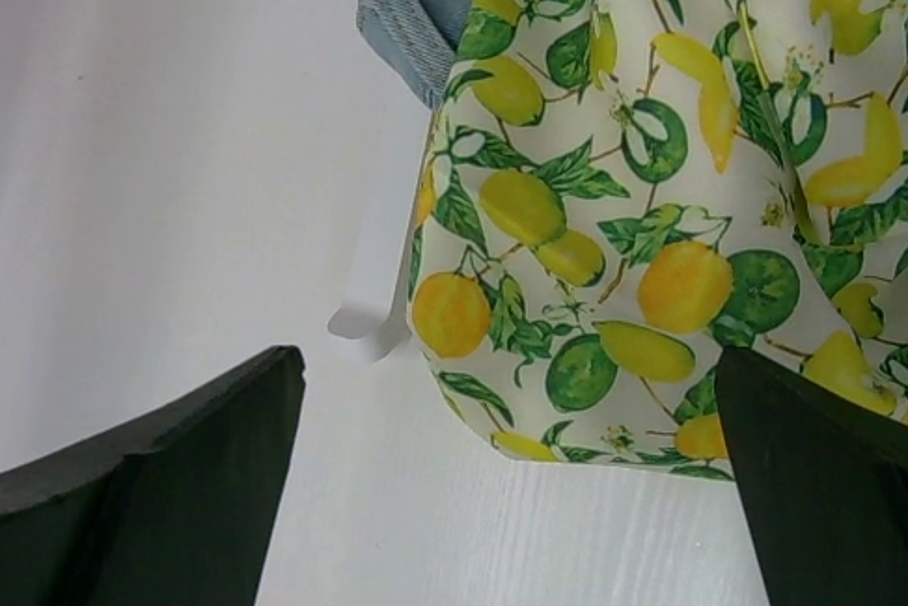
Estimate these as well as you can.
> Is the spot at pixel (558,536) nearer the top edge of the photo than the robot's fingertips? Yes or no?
No
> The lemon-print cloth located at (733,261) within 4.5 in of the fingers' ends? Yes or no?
Yes
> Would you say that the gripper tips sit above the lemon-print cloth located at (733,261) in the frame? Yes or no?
No
